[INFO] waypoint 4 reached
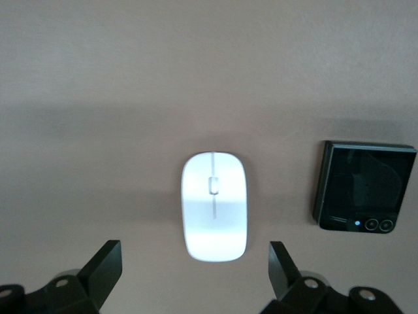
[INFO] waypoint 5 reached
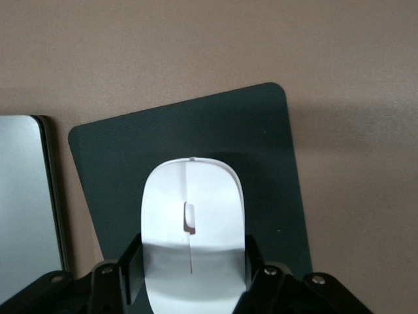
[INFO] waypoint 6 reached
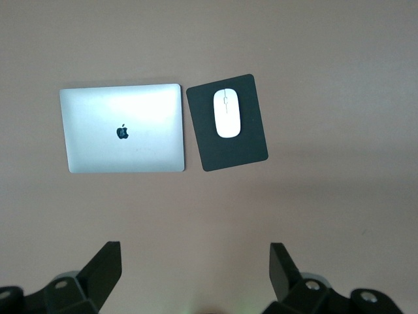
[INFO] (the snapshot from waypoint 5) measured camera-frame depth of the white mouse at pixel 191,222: 14.0 cm
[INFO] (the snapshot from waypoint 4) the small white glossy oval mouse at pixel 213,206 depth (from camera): 22.3 cm
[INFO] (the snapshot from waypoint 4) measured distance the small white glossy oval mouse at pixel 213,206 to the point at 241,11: 16.3 cm
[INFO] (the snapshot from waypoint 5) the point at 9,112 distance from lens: 18.9 cm
